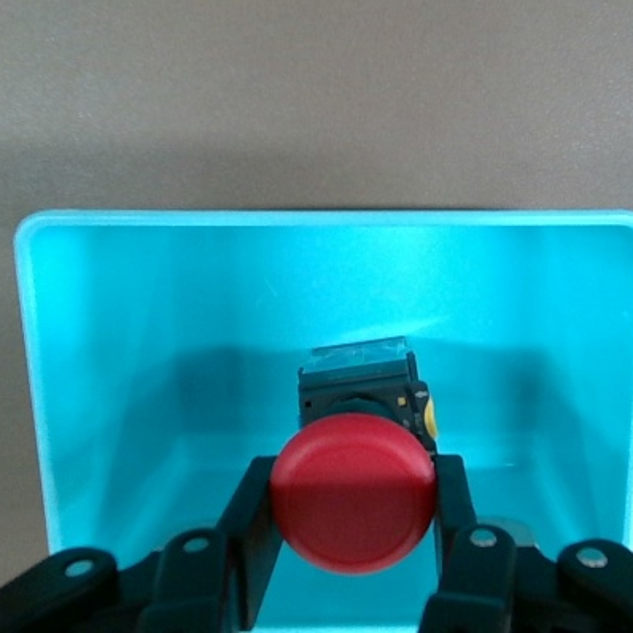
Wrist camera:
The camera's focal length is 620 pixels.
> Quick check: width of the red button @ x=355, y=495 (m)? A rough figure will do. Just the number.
0.04
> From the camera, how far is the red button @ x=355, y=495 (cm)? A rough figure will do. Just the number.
14
